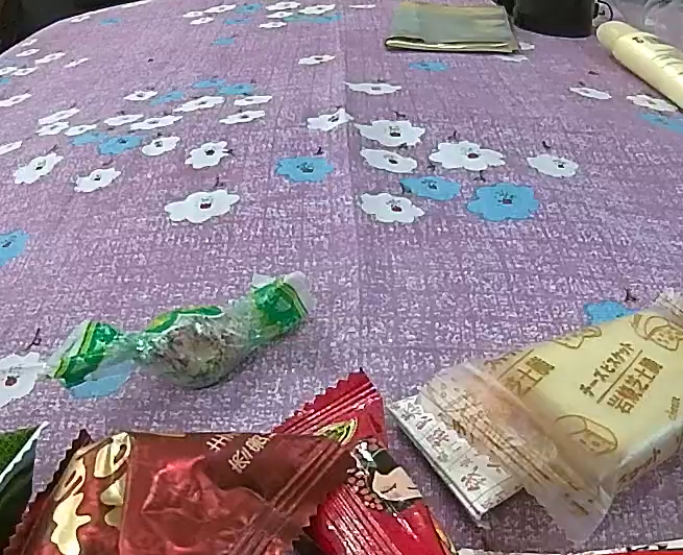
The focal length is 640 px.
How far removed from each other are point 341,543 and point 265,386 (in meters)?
0.062

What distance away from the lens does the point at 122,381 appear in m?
0.166

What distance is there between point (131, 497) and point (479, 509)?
2.56 inches

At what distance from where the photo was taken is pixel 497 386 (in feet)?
0.404

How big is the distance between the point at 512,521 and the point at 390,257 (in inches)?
3.85

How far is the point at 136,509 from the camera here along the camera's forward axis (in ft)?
0.310

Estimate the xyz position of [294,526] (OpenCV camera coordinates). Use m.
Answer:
(-0.008, 0.041, 0.101)

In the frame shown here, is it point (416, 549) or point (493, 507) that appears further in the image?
point (493, 507)

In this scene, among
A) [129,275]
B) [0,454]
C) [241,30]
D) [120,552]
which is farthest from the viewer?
[241,30]

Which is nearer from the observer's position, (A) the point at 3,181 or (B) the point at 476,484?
(B) the point at 476,484

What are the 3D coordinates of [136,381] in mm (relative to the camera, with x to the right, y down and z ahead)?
(-56, 25, 166)

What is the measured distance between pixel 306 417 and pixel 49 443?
0.235 ft

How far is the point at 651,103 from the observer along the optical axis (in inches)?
12.53

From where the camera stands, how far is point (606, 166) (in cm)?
24.9

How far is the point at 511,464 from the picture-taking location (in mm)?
113

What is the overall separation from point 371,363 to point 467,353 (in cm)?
2.5

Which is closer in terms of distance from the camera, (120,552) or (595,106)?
(120,552)

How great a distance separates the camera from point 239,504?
0.100 m

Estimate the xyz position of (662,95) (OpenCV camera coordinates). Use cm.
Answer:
(17.8, -11.8, 33.3)

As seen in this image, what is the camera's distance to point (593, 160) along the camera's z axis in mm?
254

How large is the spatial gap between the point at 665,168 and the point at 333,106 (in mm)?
152

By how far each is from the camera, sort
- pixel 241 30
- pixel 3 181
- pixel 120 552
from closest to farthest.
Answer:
pixel 120 552, pixel 3 181, pixel 241 30

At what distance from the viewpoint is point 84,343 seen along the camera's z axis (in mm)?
152
